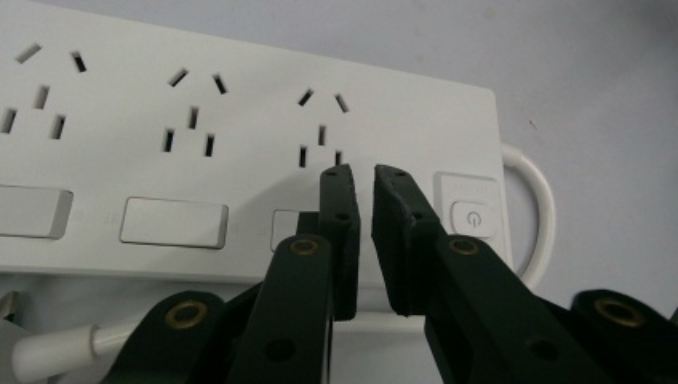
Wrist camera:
### Say whether the surface at (581,127) sits closer to the lens than the surface at (526,280) does. (yes/no)
No.

### Who's farther from the camera here, the surface at (341,359) or the surface at (563,252)?
surface at (563,252)

### Looking at this photo, is the surface at (382,296) or the surface at (606,232) farther from where the picture was taken?
surface at (606,232)

### Given 13 centimeters, is the surface at (557,117) nearer the camera than that? (yes/no)
No.

### I'm wondering how far the surface at (557,117) is from the surface at (606,232). (Unit: cm)
6.5

### Between the surface at (563,252) and the surface at (581,127), what's the distance in cm?
7.4

